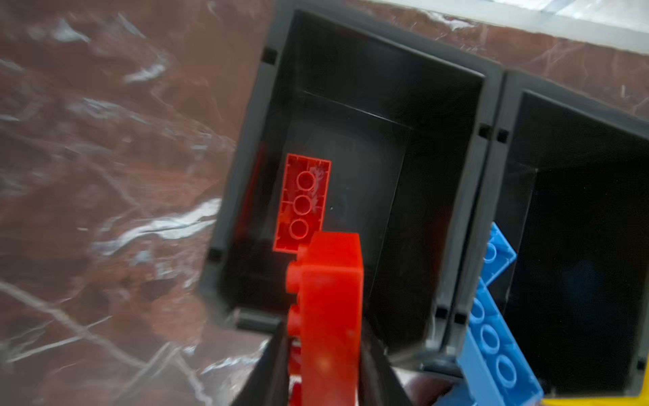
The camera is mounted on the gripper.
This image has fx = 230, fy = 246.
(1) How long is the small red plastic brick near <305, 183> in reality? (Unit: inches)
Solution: Best guess, 2.5 in.
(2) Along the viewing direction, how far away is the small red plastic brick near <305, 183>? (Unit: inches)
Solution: Maybe 6.3 in.
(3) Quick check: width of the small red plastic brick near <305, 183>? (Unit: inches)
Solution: Close to 1.2 in.
